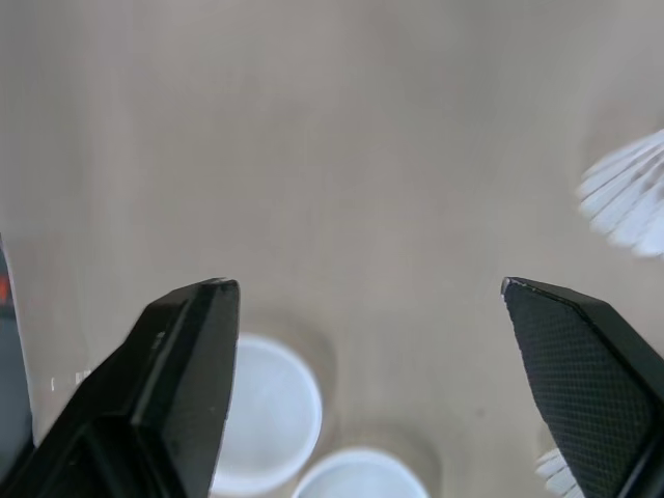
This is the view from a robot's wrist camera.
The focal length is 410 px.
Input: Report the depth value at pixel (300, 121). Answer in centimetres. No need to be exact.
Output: Roughly 17 centimetres.
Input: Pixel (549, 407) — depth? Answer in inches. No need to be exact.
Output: Maybe 3 inches.
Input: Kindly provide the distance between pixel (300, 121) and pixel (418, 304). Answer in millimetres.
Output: That's roughly 91 millimetres.
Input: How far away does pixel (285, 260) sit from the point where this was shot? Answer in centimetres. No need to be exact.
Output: Around 17 centimetres.
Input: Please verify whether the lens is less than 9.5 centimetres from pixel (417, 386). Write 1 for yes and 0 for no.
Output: 0
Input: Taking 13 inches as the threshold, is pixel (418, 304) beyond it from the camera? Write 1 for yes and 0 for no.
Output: 0
